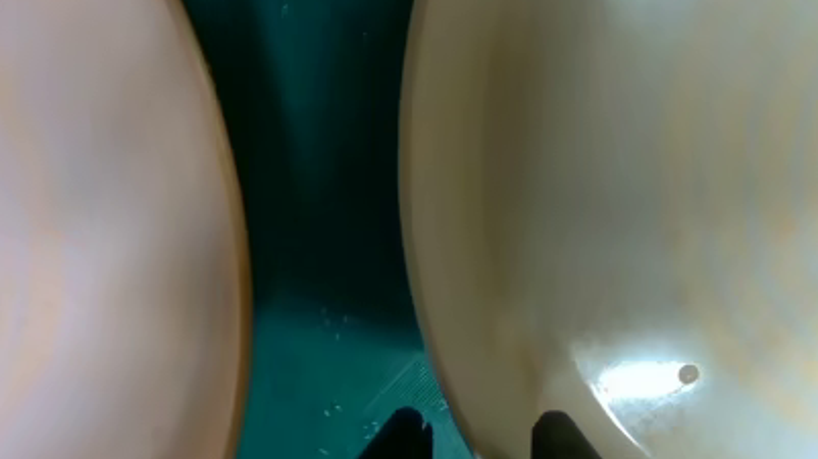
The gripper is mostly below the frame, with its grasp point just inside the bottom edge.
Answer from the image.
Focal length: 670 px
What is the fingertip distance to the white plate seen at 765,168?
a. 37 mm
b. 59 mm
b
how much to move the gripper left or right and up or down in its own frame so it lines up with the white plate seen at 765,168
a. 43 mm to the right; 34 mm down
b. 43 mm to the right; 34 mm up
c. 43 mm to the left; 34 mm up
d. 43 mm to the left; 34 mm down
b
